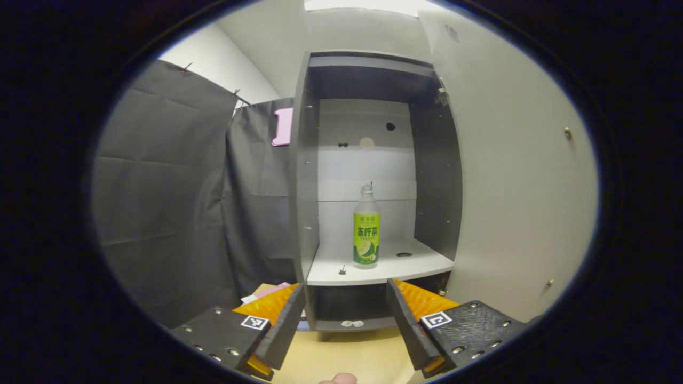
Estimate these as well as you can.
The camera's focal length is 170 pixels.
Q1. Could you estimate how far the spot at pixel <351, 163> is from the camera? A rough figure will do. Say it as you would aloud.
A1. sixty-two centimetres

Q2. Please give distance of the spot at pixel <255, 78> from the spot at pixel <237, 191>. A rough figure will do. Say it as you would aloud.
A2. one hundred ninety-four centimetres

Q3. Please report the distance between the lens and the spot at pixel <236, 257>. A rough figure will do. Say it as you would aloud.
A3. eighty-eight centimetres

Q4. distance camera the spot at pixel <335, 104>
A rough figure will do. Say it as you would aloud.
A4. sixty-one centimetres

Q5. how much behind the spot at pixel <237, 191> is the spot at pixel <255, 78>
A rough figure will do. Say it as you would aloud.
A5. sixty-three centimetres

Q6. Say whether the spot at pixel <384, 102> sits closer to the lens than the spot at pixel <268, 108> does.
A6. yep

